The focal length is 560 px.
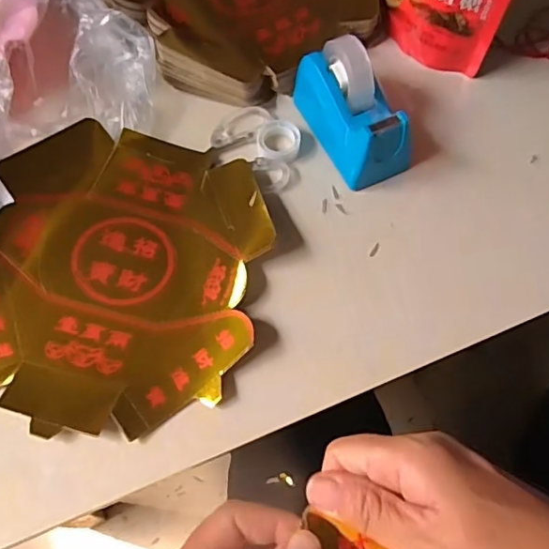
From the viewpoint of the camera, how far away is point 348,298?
1.372 ft

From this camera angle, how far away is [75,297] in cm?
41.6

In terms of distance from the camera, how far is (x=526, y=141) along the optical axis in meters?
0.481

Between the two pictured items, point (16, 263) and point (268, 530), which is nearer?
point (268, 530)

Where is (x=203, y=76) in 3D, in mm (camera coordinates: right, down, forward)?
(-60, -166, 474)

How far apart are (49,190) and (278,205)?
0.599ft

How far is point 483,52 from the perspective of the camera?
18.87 inches

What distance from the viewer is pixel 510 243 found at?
438 mm

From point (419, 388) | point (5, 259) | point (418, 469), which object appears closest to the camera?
point (418, 469)

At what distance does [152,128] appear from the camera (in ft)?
1.588

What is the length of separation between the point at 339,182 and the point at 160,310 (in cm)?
17.8

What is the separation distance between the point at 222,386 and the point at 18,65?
0.312 meters

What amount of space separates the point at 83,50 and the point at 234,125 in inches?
5.61

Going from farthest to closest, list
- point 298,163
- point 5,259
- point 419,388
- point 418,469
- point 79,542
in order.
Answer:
point 419,388
point 79,542
point 298,163
point 5,259
point 418,469

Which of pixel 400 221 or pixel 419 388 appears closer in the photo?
pixel 400 221

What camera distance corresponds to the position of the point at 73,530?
81.1 cm

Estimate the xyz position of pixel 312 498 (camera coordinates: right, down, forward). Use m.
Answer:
(0.018, 0.108, 0.266)

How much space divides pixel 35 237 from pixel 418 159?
1.028 feet

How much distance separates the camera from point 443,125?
0.486 m

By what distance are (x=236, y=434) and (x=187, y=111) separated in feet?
0.934

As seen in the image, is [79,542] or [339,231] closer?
[339,231]

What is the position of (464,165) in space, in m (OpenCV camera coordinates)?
(0.155, -0.089, 0.467)

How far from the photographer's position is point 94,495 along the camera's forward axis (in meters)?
0.357
